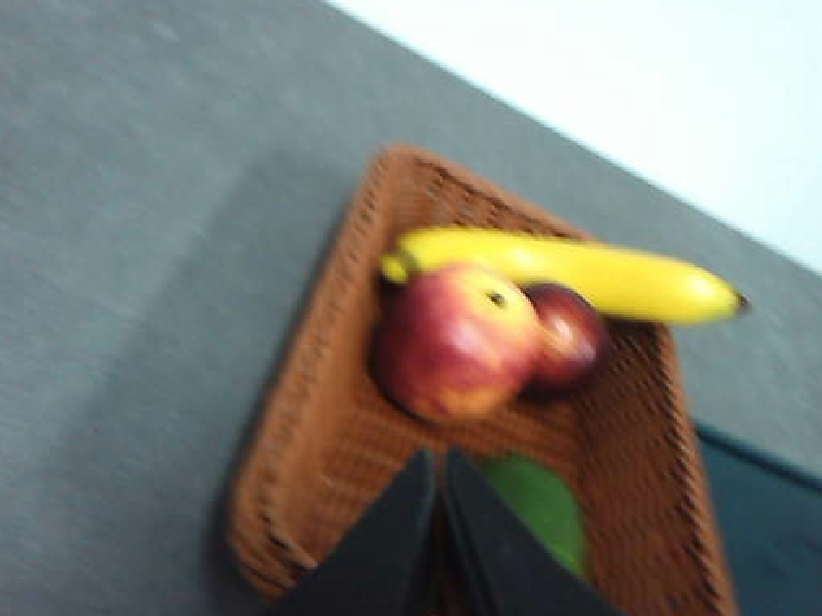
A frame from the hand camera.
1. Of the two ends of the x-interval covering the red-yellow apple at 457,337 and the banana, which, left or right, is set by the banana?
right
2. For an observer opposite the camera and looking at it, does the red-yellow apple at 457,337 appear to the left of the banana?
no
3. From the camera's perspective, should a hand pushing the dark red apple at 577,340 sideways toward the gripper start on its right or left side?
right
